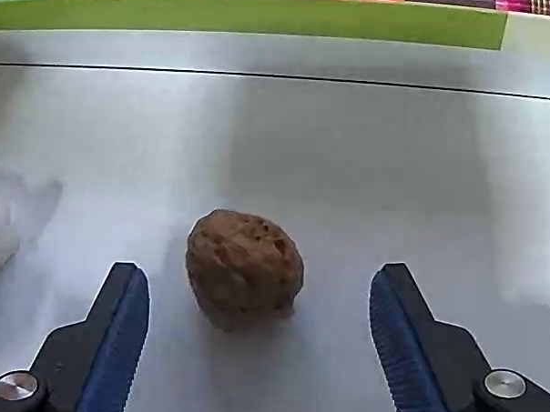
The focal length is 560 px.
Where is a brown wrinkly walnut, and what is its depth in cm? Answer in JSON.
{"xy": [245, 267], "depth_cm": 12.3}
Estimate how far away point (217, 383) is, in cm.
13.1
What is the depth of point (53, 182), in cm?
17.6
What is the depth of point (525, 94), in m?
0.17
